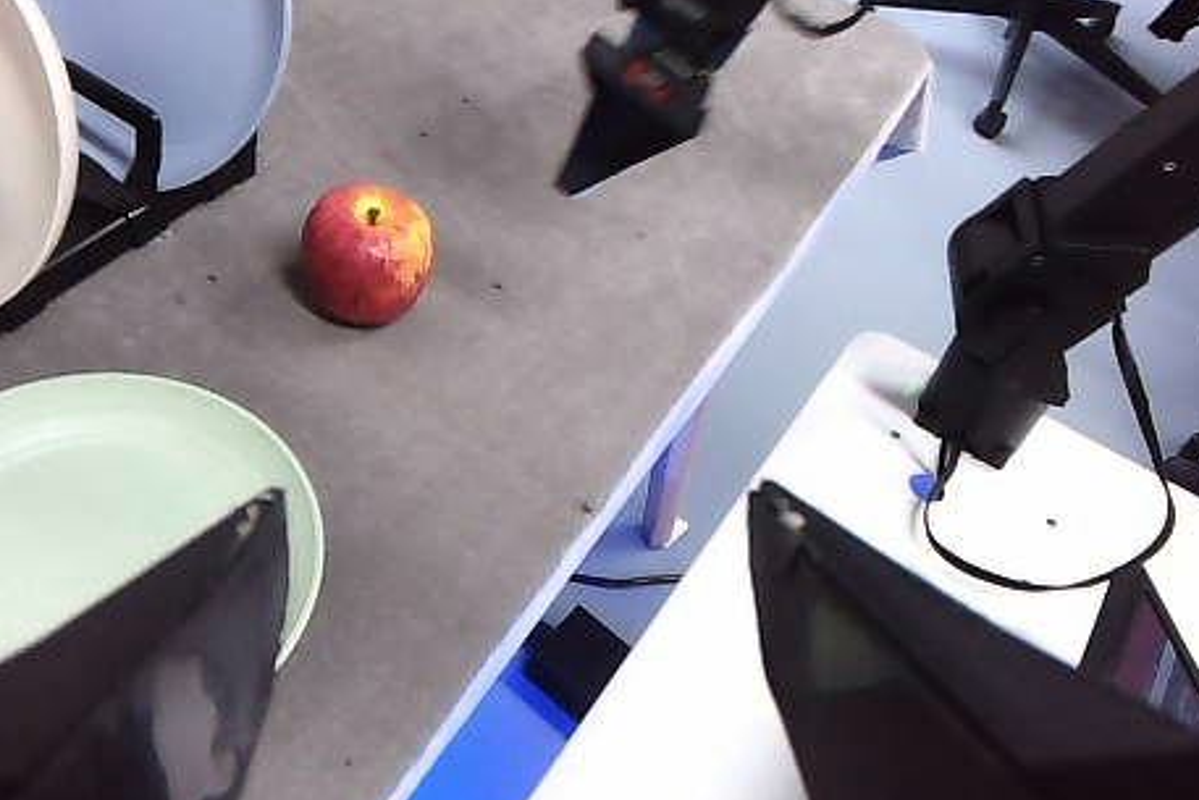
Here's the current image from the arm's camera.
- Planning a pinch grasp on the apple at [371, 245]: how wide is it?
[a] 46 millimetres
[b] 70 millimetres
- [b] 70 millimetres
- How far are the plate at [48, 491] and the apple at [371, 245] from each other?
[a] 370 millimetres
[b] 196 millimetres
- [b] 196 millimetres
